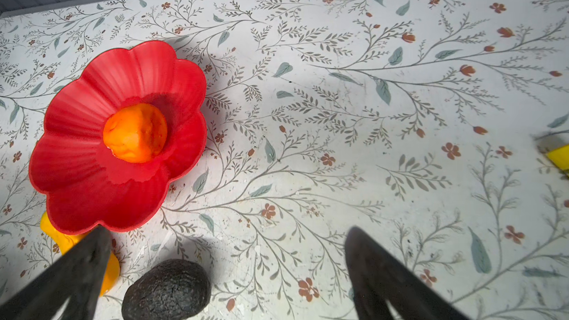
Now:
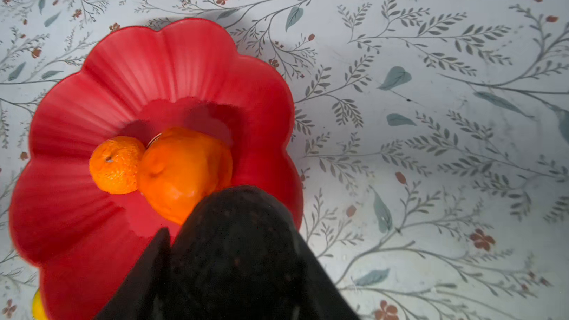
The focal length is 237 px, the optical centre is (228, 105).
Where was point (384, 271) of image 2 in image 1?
[269, 185]
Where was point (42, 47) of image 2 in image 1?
[55, 71]
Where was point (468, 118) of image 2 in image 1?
[325, 89]
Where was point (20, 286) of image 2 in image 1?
[30, 227]
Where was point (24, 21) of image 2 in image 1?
[43, 55]
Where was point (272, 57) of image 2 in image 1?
[208, 64]
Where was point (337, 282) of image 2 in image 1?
[239, 196]
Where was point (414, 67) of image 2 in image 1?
[295, 62]
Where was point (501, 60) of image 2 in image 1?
[346, 53]
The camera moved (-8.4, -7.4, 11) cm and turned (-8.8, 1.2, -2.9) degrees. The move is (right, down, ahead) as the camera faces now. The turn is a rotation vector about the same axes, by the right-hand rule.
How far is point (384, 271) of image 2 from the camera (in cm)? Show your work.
Match in image 1: (269, 185)
Lens distortion: small, but non-square pixels can throw off triangulation
Estimated depth ~ 18.5 cm
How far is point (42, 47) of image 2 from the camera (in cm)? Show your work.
Match in image 1: (55, 71)
Lens distortion: small
Corrected for the turn = (55, 71) rotated by (8.8, -1.2, 2.9) degrees = (43, 22)
Parallax in y = 22 - 47 = -25 px
Pixels from centre = 22 - 105 = -83 px
Depth = (focal length * move down - pixels from centre * move ahead) / parallax = (237 * (-7.4) - (-83) * 11) / (-25) = (-1753.8 - (-913)) / (-25) = -840.8 / (-25) = 33.6 cm
